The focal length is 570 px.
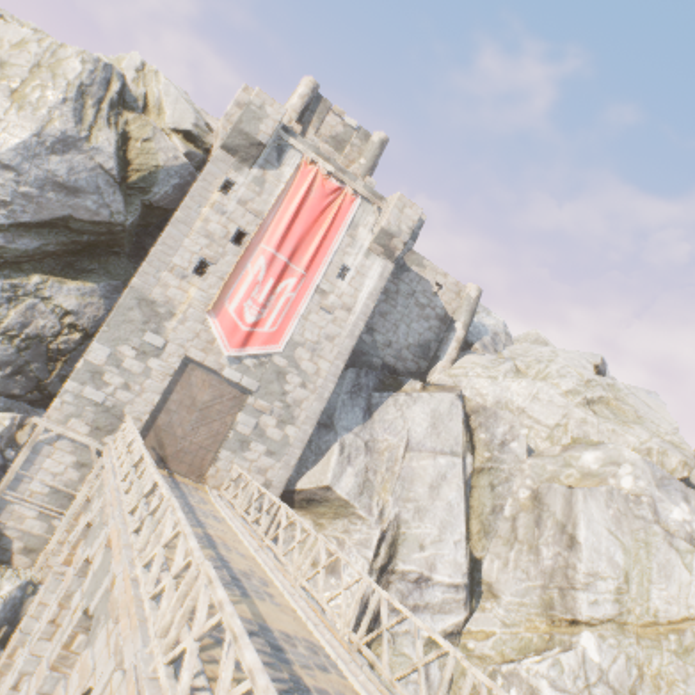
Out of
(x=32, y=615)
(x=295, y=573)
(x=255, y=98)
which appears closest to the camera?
(x=295, y=573)

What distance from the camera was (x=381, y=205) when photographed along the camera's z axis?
83.2 ft

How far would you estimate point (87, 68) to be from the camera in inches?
864

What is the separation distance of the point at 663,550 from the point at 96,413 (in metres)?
21.6

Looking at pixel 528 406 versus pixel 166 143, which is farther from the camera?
pixel 528 406

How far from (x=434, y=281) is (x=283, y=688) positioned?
2407 cm

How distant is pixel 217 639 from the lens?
29.2 feet

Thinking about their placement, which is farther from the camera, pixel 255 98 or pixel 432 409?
pixel 432 409

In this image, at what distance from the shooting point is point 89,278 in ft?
74.4

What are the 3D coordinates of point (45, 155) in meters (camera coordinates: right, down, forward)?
(-10.61, -6.88, 20.46)

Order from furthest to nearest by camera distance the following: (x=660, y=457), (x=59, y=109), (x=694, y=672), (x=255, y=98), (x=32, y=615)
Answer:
(x=660, y=457)
(x=255, y=98)
(x=59, y=109)
(x=694, y=672)
(x=32, y=615)

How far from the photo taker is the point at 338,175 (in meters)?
24.5

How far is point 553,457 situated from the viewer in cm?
2653

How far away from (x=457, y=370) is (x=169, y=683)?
24.5 meters

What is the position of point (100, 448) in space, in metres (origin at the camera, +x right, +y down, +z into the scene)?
(-8.53, 3.42, 21.11)

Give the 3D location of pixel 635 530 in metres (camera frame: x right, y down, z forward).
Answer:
(11.51, 7.19, 22.55)

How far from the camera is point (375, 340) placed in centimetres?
2884

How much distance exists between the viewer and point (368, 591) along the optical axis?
22797mm

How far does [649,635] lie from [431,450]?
10579 mm

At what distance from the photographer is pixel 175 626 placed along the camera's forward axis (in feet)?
22.7

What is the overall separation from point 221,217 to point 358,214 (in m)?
6.03

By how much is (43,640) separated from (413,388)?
58.3ft

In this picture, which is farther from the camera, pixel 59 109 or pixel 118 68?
pixel 118 68
